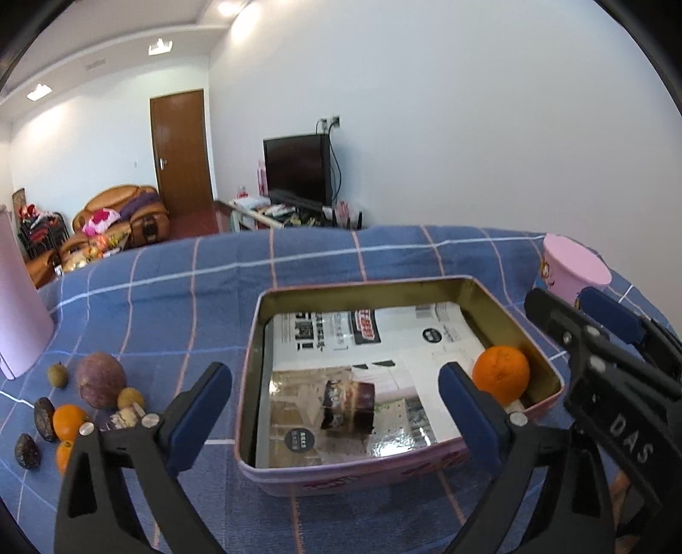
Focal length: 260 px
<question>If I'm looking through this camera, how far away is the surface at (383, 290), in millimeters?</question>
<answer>234</answer>
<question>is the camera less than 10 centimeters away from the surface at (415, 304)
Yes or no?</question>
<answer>no</answer>
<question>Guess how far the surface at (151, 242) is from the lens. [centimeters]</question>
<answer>249.6</answer>
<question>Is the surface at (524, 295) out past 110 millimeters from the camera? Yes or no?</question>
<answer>yes</answer>
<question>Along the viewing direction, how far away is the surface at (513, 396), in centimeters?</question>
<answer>14.1</answer>
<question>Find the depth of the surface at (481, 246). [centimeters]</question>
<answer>28.4</answer>
